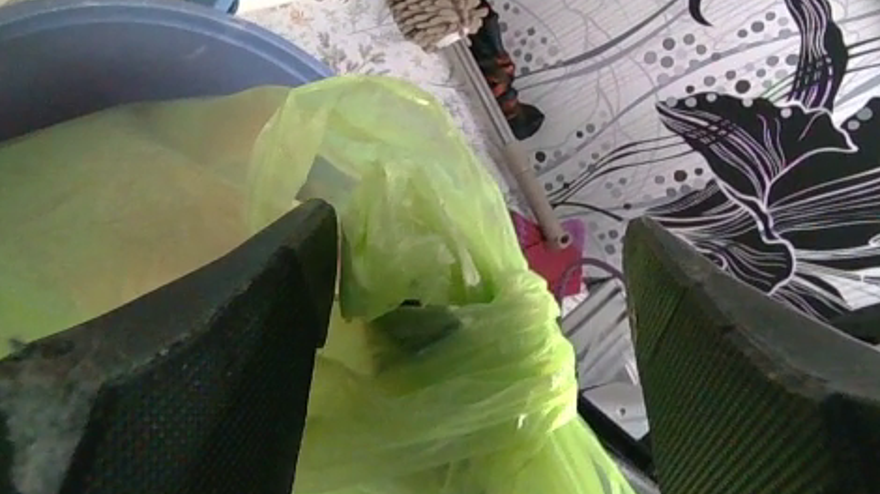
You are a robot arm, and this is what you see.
distance from fingertips to the trash bag at (442, 431) = 1.6 in
